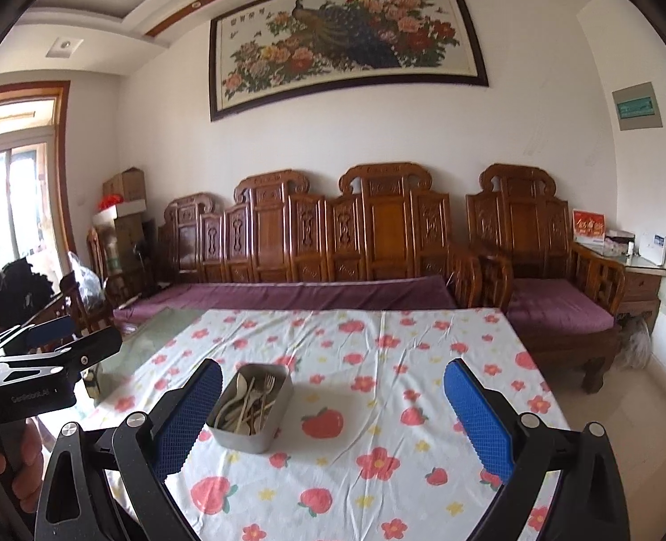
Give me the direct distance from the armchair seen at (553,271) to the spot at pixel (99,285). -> Around 9.8 feet, point to point.
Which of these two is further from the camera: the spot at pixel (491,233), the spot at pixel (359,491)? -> Looks like the spot at pixel (491,233).
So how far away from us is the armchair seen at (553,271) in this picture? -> About 4.0 feet.
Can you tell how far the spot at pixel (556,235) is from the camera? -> 4.0 feet from the camera.
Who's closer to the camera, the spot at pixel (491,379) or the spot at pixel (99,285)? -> Pretty sure it's the spot at pixel (491,379).
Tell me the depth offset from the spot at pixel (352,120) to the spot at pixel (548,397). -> My estimate is -3.4 feet.
